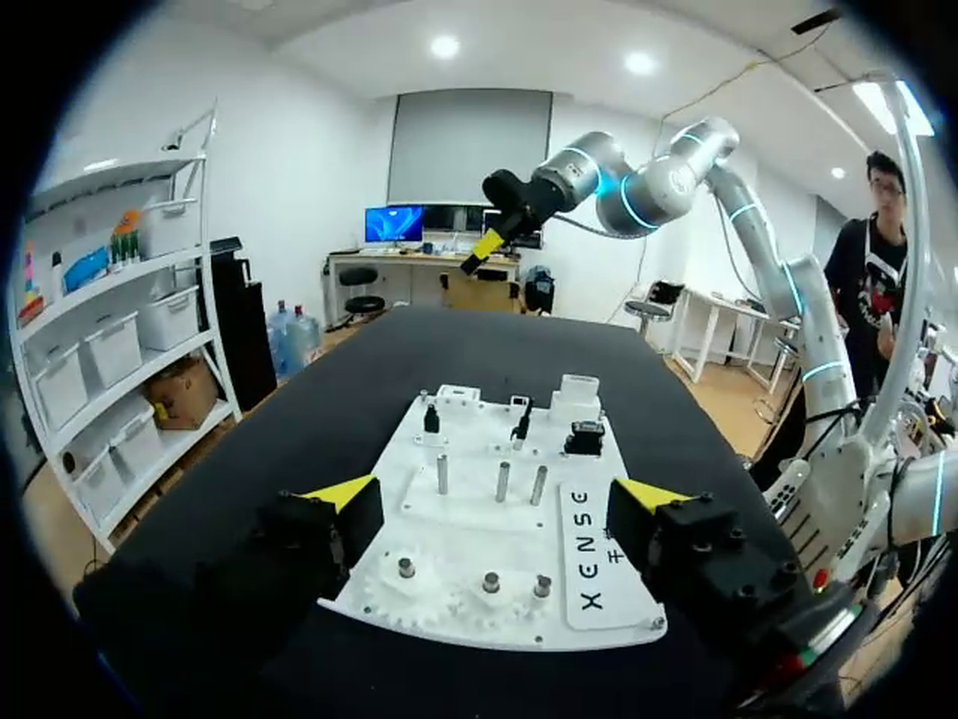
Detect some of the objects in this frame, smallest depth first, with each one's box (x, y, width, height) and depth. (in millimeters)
- white plastic gear: [364, 548, 91, 80], 153 mm
- white assembly board: [319, 376, 349, 274], 214 mm
- black office chair: [337, 267, 49, 63], 1991 mm
- black office chair: [624, 280, 60, 57], 2084 mm
- computer monitor: [365, 205, 59, 38], 2717 mm

